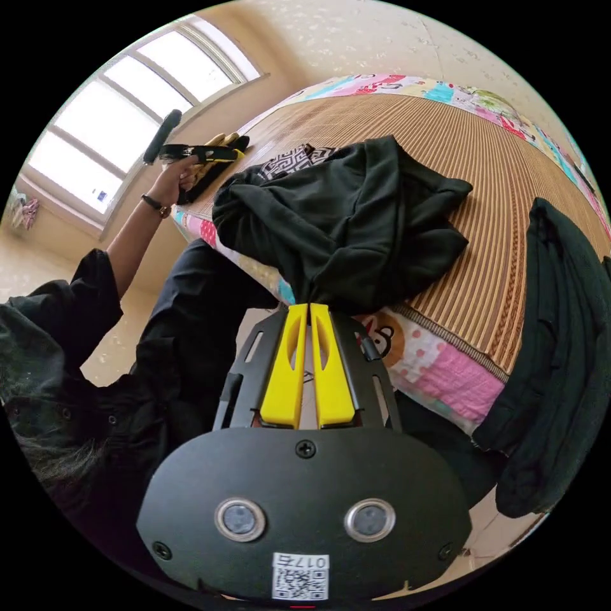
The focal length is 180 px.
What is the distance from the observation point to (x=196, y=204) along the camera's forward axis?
532 mm

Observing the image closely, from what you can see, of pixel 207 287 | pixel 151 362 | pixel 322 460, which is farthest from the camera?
pixel 207 287

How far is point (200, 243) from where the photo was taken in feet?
1.532

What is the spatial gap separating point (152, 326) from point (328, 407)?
19.75 inches

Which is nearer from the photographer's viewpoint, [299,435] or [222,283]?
[299,435]

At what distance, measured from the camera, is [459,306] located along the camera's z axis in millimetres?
169

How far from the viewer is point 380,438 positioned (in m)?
0.047

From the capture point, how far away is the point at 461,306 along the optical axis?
168 millimetres

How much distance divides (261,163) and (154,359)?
603 millimetres

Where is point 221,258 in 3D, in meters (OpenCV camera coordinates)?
(-0.239, -0.158, 0.469)

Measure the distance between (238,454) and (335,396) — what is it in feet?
0.139

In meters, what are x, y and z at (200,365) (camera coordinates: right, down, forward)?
(-0.240, 0.121, 0.362)

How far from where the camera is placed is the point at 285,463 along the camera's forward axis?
42 millimetres

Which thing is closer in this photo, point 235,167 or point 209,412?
point 209,412

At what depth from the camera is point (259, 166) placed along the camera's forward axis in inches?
15.23

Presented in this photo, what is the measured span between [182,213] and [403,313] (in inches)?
33.54

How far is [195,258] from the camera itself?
0.444 metres

